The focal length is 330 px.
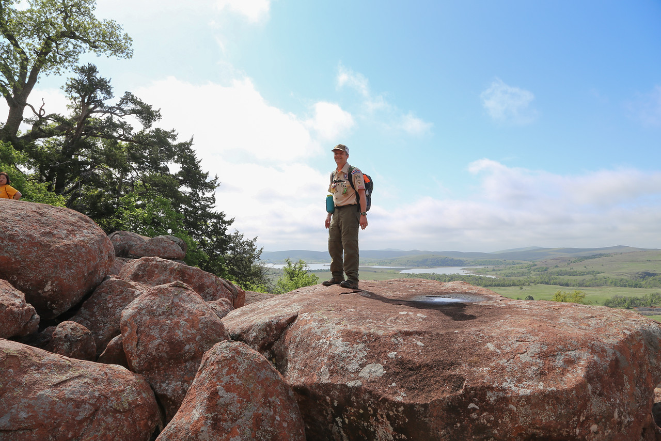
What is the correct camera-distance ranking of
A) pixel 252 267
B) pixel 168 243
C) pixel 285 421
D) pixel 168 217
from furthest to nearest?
pixel 252 267 → pixel 168 217 → pixel 168 243 → pixel 285 421

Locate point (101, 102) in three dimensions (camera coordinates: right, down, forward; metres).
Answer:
(-19.33, -9.96, 28.05)

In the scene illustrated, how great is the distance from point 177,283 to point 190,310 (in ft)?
2.21

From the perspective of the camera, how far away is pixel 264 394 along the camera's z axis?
3.92 metres

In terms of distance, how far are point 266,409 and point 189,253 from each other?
2730 cm

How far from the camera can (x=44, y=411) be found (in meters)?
3.63

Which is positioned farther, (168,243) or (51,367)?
(168,243)

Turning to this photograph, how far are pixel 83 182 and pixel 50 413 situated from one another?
29.4 meters

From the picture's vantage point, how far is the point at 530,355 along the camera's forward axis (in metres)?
3.67

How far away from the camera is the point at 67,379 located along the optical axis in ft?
13.1

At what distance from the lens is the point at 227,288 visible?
38.0ft

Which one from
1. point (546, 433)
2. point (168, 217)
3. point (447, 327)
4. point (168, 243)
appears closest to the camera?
point (546, 433)

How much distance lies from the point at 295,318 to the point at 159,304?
2.12 m

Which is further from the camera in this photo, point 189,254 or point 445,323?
point 189,254

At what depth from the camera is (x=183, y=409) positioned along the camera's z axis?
3725 millimetres

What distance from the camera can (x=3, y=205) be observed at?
262 inches

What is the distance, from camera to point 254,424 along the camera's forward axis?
12.0 ft

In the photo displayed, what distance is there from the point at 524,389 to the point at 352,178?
539cm

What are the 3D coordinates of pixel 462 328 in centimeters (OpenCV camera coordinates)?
(185, 150, 463)

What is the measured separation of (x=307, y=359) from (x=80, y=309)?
17.3ft

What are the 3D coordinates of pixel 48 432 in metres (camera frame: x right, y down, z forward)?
(-3.02, 2.27, 3.55)

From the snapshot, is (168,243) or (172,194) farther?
(172,194)

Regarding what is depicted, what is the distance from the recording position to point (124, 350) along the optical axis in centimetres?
504
